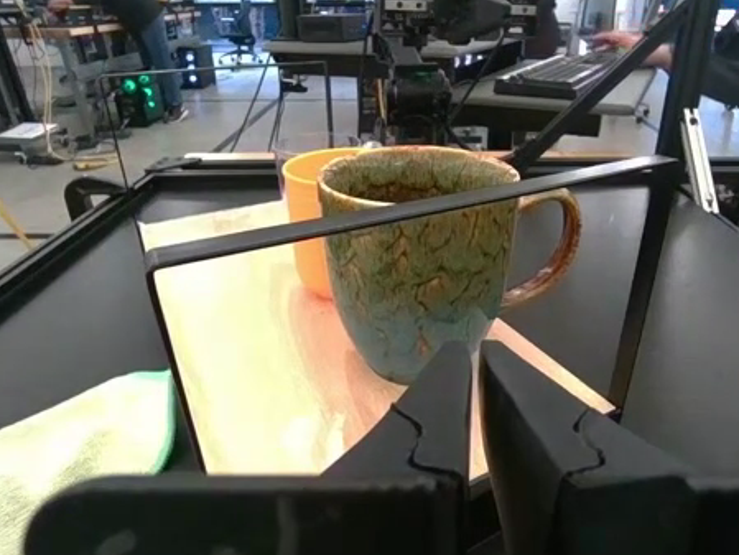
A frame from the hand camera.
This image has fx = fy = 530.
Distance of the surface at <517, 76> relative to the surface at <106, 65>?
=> 380.7 centimetres
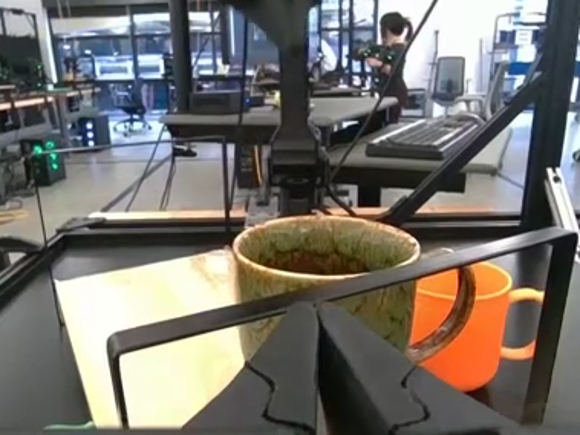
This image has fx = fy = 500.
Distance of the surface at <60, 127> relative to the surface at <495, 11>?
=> 392.3 centimetres
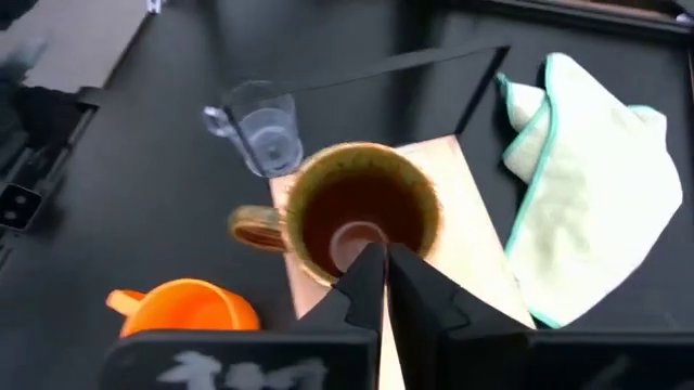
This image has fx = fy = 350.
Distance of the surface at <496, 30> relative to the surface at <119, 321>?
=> 55.9 centimetres
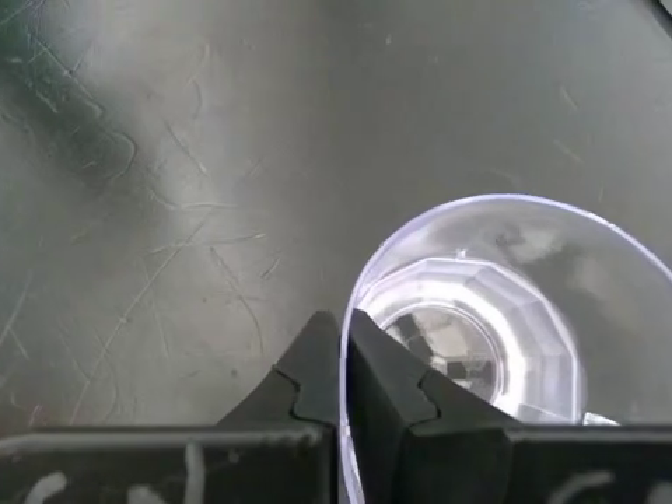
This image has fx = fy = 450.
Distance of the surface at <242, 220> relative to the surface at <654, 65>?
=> 18.6 centimetres
